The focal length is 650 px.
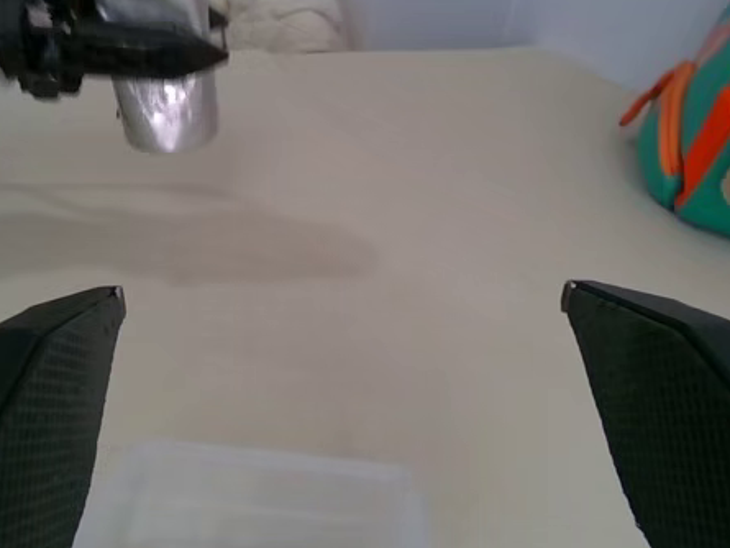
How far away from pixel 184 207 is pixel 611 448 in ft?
1.168

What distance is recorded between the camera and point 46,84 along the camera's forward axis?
0.917 ft

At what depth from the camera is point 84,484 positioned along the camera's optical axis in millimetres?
82

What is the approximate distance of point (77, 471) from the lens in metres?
0.079

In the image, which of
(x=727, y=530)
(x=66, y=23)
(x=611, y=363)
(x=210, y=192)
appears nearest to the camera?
(x=727, y=530)

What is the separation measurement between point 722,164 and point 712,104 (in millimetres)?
43

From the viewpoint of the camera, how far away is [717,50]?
0.499 meters

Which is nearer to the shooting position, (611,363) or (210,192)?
(611,363)

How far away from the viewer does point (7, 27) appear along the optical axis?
258 mm

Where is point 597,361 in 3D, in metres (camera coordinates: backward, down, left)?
(-0.098, 0.013, -0.034)

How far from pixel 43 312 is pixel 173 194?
352mm

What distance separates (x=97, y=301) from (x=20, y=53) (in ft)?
0.754

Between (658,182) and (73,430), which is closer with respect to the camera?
(73,430)

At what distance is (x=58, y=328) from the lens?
7.4cm

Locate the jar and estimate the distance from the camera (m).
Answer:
(171,114), 0.314 m

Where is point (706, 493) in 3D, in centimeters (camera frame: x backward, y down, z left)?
(-7.4, 2.3, -3.6)

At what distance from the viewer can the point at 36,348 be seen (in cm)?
6.9

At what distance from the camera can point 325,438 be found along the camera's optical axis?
0.279m
